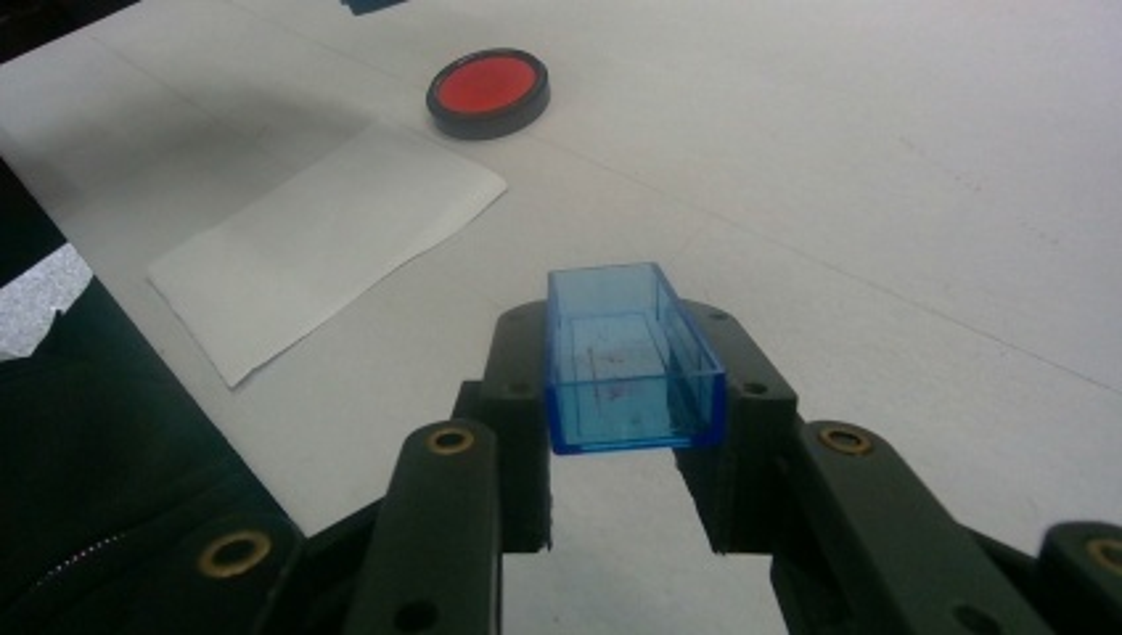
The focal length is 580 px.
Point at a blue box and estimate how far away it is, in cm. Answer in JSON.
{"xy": [617, 387], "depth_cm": 8.1}
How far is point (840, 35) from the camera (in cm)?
31.4
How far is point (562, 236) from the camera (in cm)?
25.6
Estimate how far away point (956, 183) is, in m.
0.239
